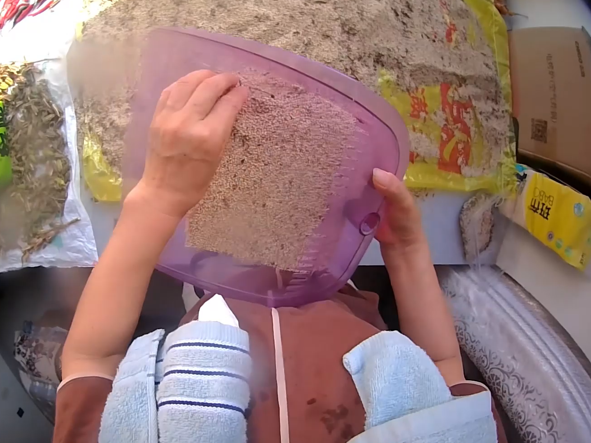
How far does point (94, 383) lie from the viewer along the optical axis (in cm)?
16.4

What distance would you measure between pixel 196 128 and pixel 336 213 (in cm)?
17.3

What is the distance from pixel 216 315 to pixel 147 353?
0.228ft

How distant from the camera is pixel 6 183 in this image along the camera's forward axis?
362mm

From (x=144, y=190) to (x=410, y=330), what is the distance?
330 mm

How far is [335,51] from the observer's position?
0.422 metres

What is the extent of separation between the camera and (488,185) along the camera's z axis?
585 millimetres

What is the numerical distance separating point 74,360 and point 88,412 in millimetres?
73

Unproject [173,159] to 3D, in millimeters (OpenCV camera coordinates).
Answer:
(-90, -50, 194)

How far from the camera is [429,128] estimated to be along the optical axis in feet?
1.722

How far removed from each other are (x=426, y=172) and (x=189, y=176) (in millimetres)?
511

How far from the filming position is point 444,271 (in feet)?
2.402

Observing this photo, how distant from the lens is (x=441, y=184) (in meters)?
0.565

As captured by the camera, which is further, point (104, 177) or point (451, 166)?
point (451, 166)

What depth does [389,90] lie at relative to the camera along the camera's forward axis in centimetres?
48.4

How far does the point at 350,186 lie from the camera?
29.1 centimetres

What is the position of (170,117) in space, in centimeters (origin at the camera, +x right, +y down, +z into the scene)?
(-9.1, -8.3, 18.8)

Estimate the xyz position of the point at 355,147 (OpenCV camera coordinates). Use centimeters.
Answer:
(6.4, -7.7, 28.0)

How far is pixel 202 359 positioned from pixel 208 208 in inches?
6.96
